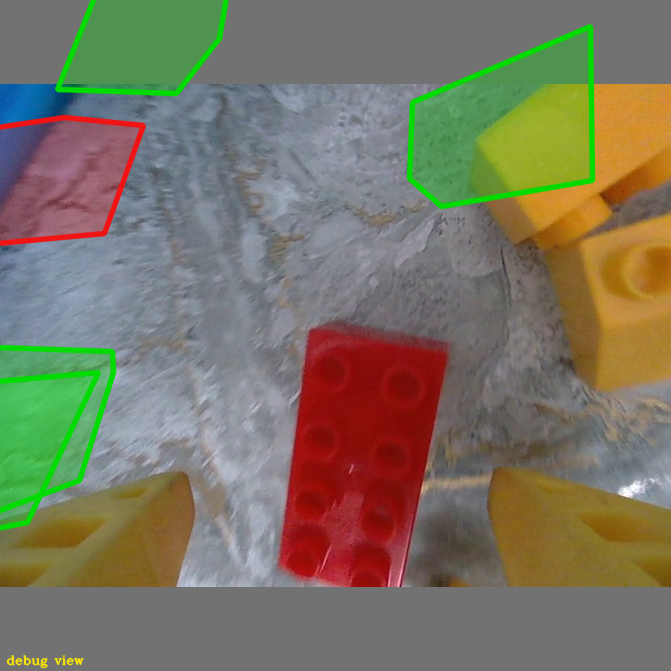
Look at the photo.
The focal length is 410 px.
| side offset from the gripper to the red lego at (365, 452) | right: 0.005 metres |
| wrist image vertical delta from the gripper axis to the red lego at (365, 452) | up: 0.007 metres |
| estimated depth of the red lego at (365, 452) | 0.094 metres |
